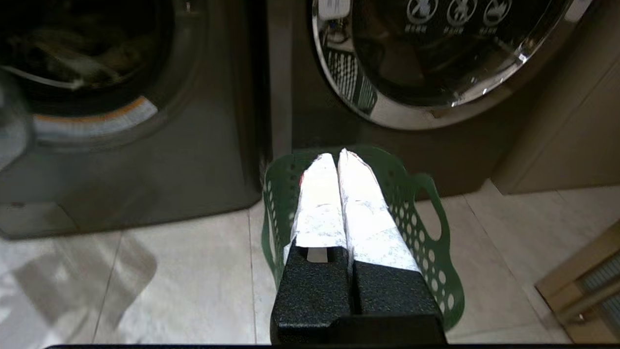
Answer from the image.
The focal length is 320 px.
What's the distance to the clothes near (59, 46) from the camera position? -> Looking through the camera, the clothes near (59, 46) are about 49.9 cm away.
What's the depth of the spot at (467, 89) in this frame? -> The picture puts the spot at (467, 89) at a depth of 68.7 cm.
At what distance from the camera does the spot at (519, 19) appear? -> The camera is separated from the spot at (519, 19) by 60.6 cm.
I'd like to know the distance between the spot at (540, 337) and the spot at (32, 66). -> Straight-line distance, the spot at (540, 337) to the spot at (32, 66): 114.8 cm.
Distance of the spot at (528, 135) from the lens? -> The camera depth at the spot at (528, 135) is 89.4 cm.
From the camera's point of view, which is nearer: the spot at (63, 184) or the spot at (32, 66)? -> Between the spot at (63, 184) and the spot at (32, 66), the lens is nearest to the spot at (32, 66).
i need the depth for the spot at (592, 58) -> The camera is separated from the spot at (592, 58) by 70.7 cm.
